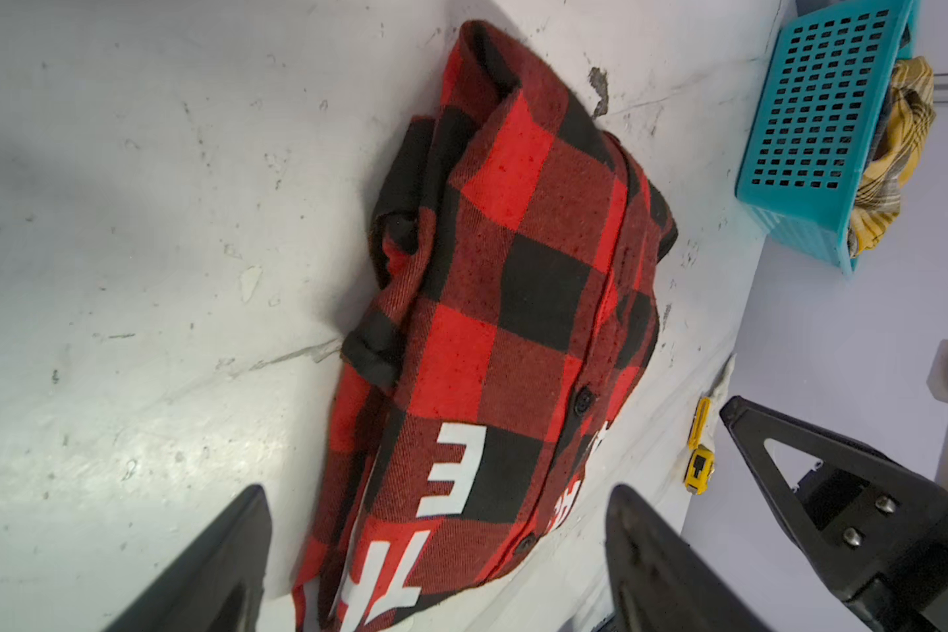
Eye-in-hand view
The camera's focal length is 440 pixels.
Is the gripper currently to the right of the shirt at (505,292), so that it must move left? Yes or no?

no

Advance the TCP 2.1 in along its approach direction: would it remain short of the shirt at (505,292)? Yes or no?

yes

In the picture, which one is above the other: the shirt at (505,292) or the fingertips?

the shirt at (505,292)

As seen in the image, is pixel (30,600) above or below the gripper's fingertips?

below

